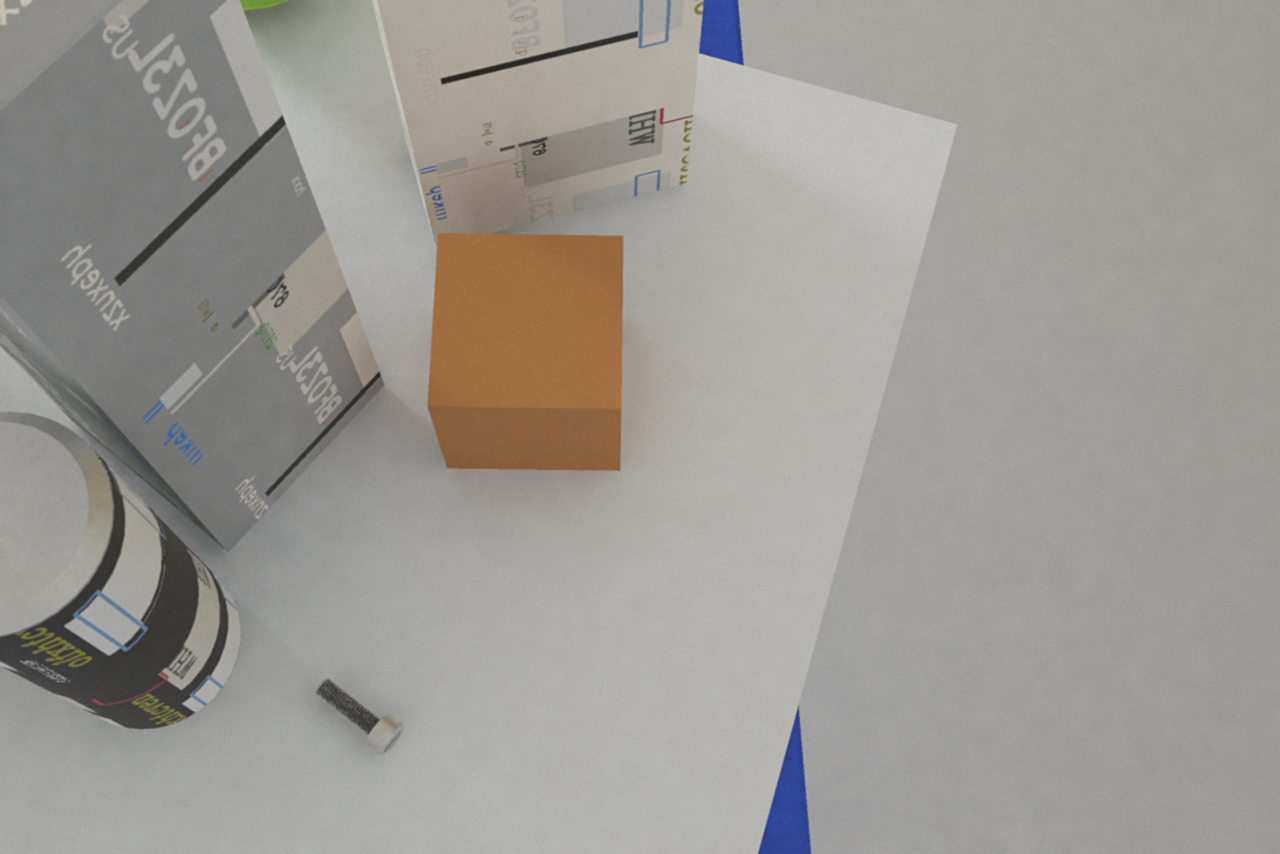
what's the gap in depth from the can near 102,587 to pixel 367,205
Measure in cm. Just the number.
17.1
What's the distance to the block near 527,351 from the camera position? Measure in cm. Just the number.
43.7
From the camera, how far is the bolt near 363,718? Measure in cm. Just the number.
44.6
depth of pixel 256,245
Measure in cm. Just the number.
36.6
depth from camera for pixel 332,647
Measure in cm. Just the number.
46.2
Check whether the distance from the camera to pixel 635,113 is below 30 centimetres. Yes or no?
No
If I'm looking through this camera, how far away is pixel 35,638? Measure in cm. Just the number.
33.9
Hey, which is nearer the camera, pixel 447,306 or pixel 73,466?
pixel 73,466
